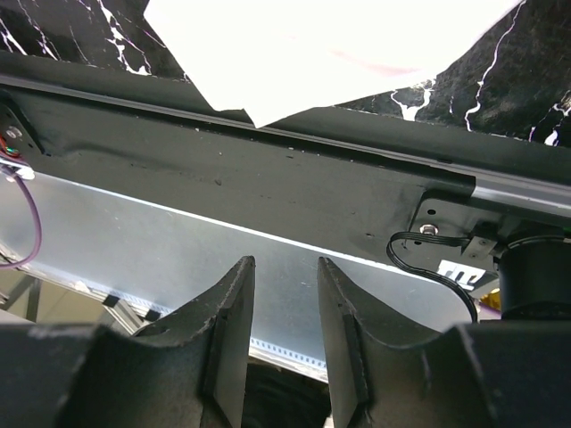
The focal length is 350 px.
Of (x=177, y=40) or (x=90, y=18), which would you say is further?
(x=90, y=18)

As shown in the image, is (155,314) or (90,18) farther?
(155,314)

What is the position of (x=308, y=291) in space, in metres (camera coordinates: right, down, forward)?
(0.024, 0.093, 0.446)

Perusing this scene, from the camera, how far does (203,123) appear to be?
302 mm

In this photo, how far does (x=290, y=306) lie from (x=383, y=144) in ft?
0.972

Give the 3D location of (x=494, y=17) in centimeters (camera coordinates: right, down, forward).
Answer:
(9.9, -9.7, 16.7)

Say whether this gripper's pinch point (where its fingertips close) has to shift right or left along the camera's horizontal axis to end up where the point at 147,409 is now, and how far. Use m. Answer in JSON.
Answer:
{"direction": "left", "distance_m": 0.017}

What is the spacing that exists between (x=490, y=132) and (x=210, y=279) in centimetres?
41.6

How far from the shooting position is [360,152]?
275 millimetres

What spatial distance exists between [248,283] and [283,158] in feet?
0.608

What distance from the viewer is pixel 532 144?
0.223 metres

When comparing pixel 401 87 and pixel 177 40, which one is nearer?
pixel 401 87

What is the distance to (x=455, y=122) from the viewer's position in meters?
0.222

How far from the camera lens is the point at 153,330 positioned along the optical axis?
72mm

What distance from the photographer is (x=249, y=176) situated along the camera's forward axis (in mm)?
321

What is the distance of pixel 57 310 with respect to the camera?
9.379ft

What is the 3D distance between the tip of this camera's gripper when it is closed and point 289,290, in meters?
0.321

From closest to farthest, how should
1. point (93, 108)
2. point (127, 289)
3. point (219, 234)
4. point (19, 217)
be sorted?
point (93, 108) → point (219, 234) → point (19, 217) → point (127, 289)

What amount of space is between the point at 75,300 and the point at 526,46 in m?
3.466

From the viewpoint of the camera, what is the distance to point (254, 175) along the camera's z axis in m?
0.318

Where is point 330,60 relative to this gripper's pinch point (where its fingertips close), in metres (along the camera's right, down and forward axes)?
(0.027, -0.116, 0.064)

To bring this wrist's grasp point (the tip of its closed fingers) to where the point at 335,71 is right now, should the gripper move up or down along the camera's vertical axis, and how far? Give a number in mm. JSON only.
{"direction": "up", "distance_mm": 110}

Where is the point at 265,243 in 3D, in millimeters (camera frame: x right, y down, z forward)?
(-27, 29, 396)

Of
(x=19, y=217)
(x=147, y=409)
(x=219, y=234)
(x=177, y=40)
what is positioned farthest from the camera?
(x=19, y=217)

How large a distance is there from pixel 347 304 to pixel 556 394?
0.061 metres

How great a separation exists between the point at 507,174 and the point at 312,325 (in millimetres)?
350

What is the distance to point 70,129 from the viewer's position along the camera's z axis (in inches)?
14.23
